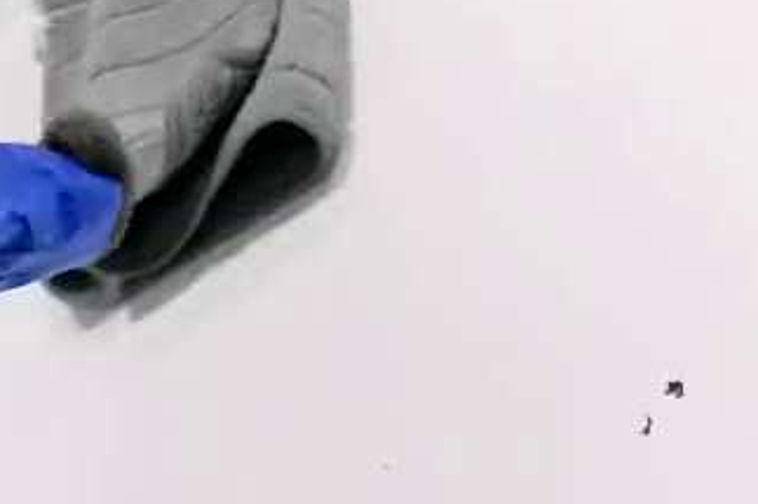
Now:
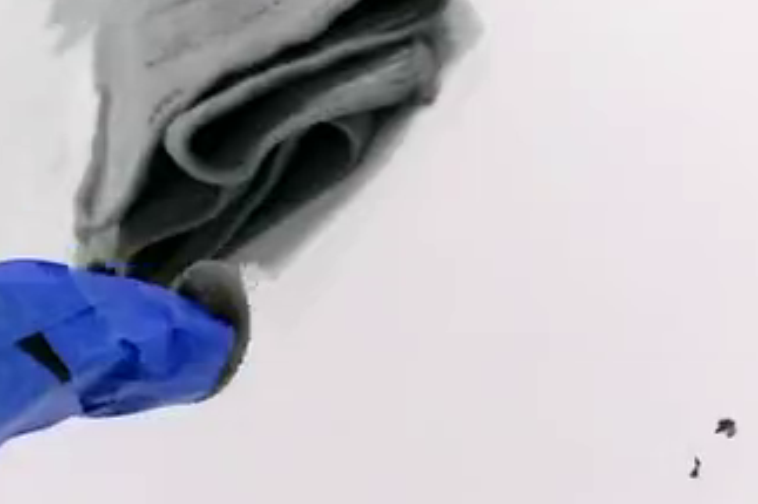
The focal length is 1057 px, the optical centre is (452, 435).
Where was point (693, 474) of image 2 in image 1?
[645, 431]
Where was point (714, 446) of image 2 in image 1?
[665, 406]
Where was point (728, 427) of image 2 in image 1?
[677, 389]
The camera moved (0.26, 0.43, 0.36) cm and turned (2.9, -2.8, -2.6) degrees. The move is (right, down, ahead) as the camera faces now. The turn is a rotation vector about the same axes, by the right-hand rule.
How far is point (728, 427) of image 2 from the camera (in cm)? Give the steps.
Same point in image 1: (677, 389)
Lens distortion: small
Without the rotation = (677, 389) rotated by (-2.9, 2.8, 2.6) degrees = (732, 454)
Shift in y = 454 - 427 = 27 px
Pixels from centre = 454 - 435 = 19 px
Depth = (focal length * move down - pixels from centre * move ahead) / shift = (1057 * 0.43 - 19 * 0.36) / 27 = (454.51 - 6.84) / 27 = 447.67 / 27 = 16.6 cm
